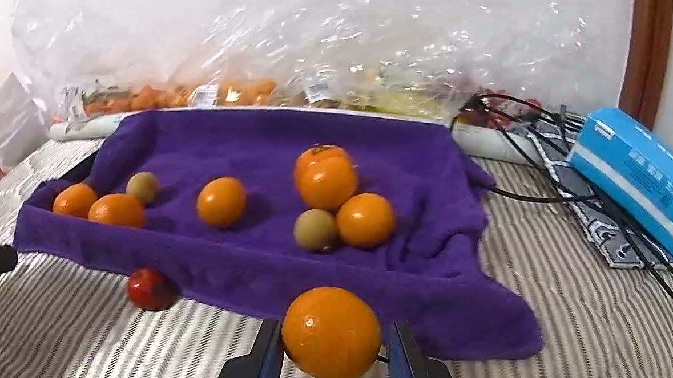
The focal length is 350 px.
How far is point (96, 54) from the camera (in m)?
0.348
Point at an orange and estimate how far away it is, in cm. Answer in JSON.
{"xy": [330, 332], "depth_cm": 10.4}
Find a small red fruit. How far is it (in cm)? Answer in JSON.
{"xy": [149, 291], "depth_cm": 17.6}
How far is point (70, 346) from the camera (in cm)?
15.5
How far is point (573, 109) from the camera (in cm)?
43.7
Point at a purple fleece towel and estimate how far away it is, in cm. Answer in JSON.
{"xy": [425, 278], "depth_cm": 15.0}
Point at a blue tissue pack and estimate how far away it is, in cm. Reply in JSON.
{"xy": [615, 151], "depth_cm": 21.8}
